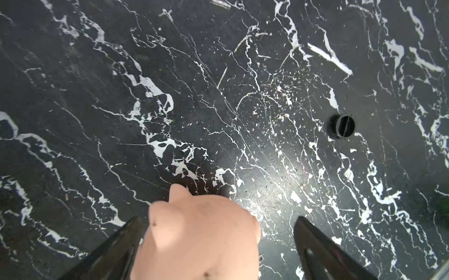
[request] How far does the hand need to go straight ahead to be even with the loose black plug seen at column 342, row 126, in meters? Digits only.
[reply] 0.146
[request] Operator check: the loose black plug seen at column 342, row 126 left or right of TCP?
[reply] right
